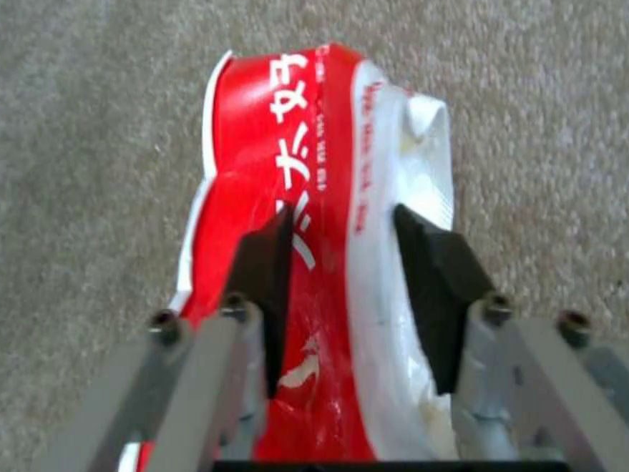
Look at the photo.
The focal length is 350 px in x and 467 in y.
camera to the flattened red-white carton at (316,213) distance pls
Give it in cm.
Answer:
13.7 cm or so.
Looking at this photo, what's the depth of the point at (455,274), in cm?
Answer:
That's 9.2 cm.
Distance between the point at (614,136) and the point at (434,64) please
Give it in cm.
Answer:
About 8.7 cm.
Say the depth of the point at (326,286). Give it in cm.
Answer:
About 13.1 cm from the camera.
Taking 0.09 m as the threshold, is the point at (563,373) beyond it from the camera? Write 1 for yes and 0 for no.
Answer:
0
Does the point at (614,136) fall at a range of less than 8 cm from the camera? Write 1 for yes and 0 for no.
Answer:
0
